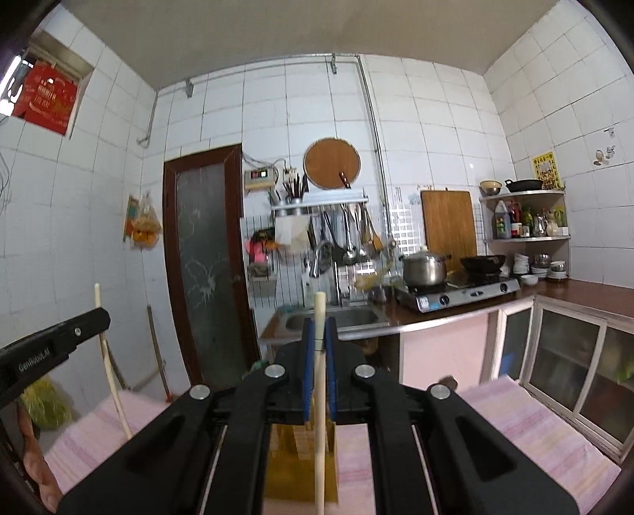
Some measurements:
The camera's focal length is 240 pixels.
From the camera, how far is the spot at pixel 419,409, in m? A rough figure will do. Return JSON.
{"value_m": 0.06}
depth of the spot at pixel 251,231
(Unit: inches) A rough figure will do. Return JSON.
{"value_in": 60}
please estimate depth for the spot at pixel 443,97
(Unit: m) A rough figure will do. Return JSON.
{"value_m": 1.50}
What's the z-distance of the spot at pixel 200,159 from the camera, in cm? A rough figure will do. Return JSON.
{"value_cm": 150}
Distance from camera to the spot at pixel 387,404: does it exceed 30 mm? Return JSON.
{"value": true}
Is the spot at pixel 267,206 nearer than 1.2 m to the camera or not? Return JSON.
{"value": false}
